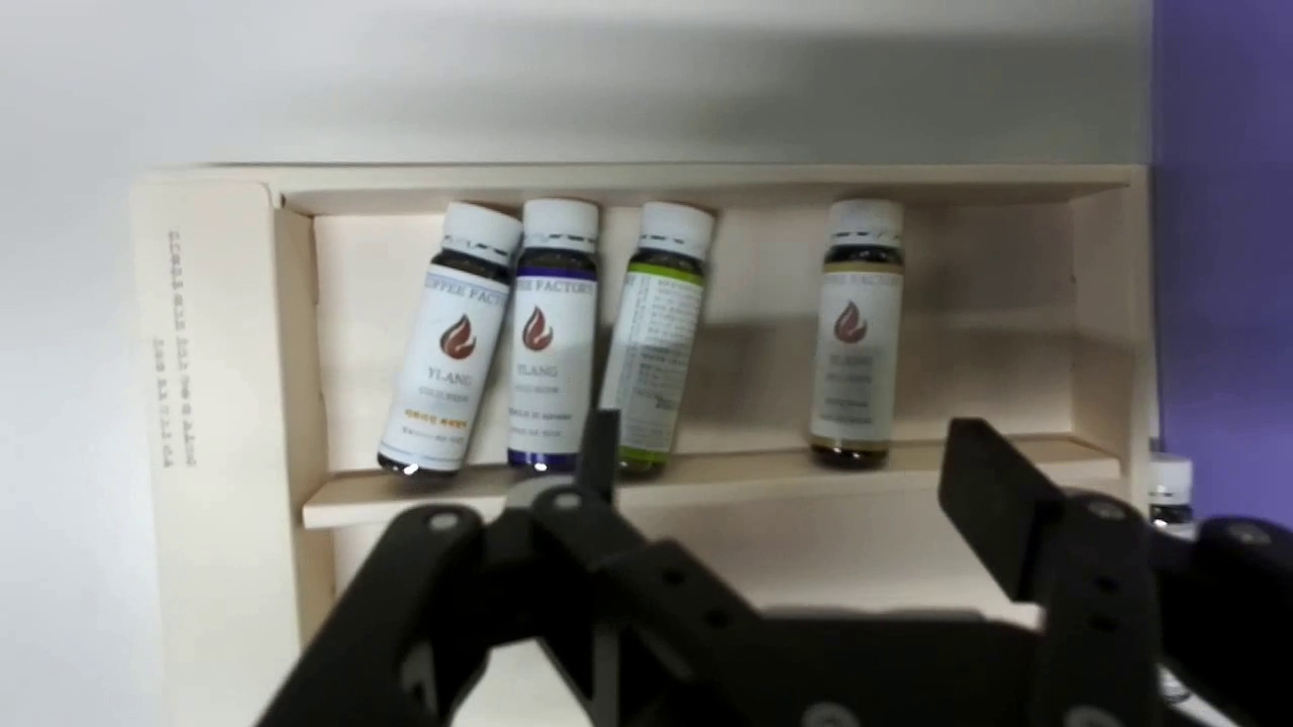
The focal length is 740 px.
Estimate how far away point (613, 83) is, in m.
0.229
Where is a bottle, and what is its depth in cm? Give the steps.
Pixel: (469, 274)
Edges: (414, 477), (488, 209)
Size in the image = √((488 - 414)² + (477 - 209)²) = 278 px
Actual size ≈ 7.9 cm
Depth = focal length · actual size / size in the image = 740 · 7.9 / 278 = 21.0 cm
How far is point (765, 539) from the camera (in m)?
0.240
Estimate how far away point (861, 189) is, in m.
0.223
